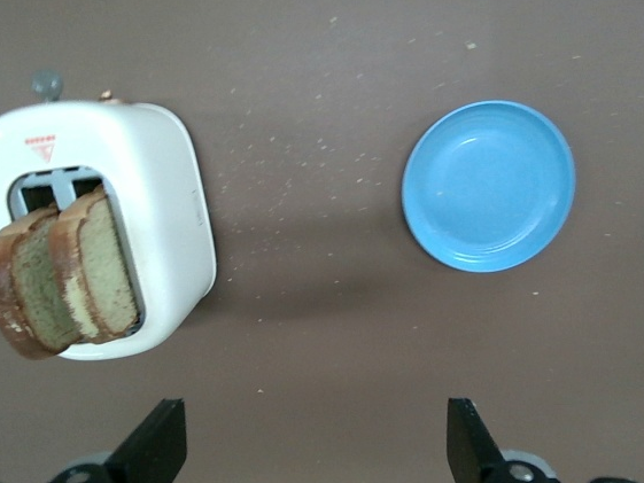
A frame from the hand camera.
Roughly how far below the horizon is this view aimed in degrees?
76

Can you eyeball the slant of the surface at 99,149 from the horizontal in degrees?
3

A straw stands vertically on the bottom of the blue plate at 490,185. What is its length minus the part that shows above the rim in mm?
17

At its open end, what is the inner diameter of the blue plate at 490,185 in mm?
187

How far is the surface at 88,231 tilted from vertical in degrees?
7

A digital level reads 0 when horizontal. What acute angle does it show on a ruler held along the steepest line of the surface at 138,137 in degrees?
84

